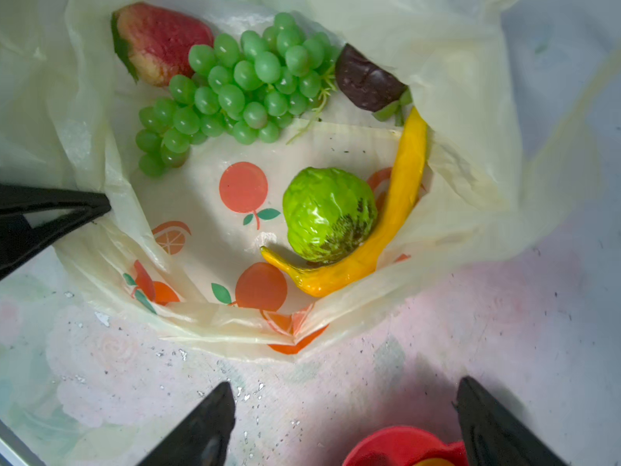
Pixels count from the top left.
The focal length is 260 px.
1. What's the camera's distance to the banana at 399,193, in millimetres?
219 mm
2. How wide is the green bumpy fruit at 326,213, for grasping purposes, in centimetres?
6.8 cm
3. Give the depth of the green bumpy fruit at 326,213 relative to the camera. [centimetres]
17.7 cm
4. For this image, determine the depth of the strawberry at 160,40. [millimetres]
194 mm
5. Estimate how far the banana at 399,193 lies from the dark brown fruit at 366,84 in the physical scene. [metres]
0.084 m
